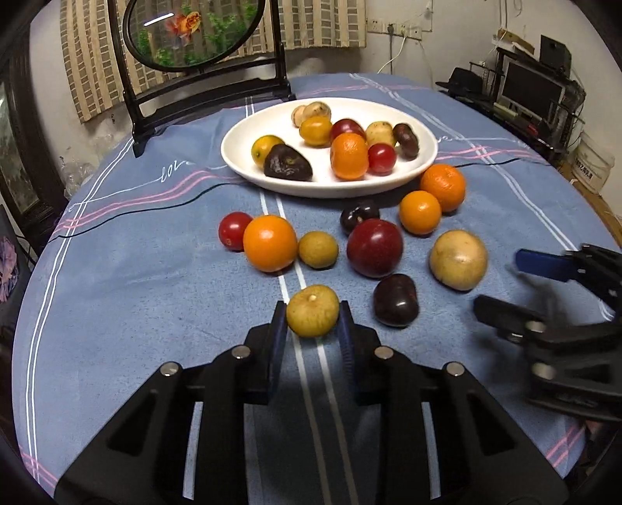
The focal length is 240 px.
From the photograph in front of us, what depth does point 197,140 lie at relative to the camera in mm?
334

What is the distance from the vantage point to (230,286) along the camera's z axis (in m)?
0.164

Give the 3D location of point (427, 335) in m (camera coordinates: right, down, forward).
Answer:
(0.073, 0.056, 0.130)

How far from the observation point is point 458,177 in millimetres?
181

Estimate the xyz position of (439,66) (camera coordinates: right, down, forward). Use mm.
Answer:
(757, -1062, 956)

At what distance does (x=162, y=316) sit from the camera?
148 mm

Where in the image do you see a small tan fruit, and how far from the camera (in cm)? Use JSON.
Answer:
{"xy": [313, 311], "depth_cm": 10.7}

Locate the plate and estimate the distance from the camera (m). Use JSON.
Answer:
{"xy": [241, 155], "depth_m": 0.259}

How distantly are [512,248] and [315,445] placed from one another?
223 mm

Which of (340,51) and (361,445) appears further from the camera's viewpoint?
(340,51)

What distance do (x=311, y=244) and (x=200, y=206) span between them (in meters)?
0.135

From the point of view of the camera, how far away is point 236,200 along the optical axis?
21.4cm

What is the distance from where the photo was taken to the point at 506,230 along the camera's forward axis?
178 millimetres

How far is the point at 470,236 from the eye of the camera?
5.59 inches

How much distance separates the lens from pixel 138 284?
166 mm

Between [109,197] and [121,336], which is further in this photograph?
[109,197]

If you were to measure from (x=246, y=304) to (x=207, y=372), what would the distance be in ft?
0.294

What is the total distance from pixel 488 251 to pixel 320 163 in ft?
0.636

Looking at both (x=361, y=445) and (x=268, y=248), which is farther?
(x=268, y=248)
